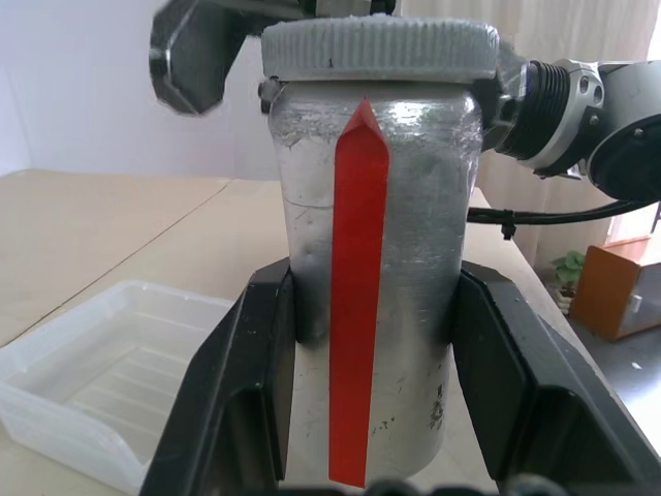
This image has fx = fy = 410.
Out of the surface at [323, 222] and the surface at [55, 366], which is closer in? Answer in JSON.
=> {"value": "surface at [323, 222]"}
From where this photo was taken, how far away is the surface at [356, 98] in inches? Answer in JSON.
=> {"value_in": 2.8}
Distance from the surface at [418, 333] to the surface at [356, 98] in inches? Answer in JSON.
=> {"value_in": 1.9}
